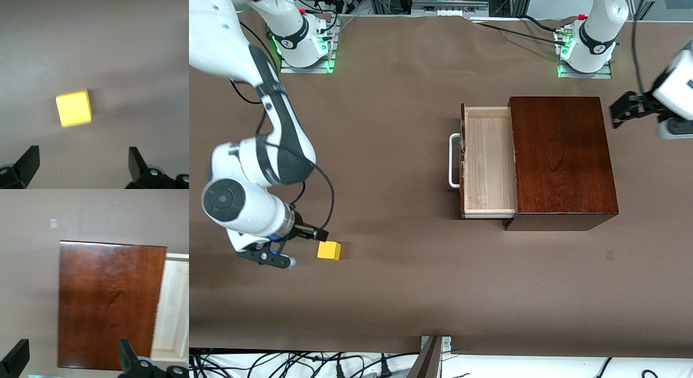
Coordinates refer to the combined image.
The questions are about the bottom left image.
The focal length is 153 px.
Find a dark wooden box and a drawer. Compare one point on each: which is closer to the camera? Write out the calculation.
Dark wooden box: at (111, 303), depth ~ 38.7 cm
Drawer: at (176, 307), depth ~ 48.2 cm
Depths: 38.7 < 48.2
Closer to the camera: dark wooden box
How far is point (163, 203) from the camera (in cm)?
53.4
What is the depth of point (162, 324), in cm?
49.3
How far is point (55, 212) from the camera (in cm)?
54.5
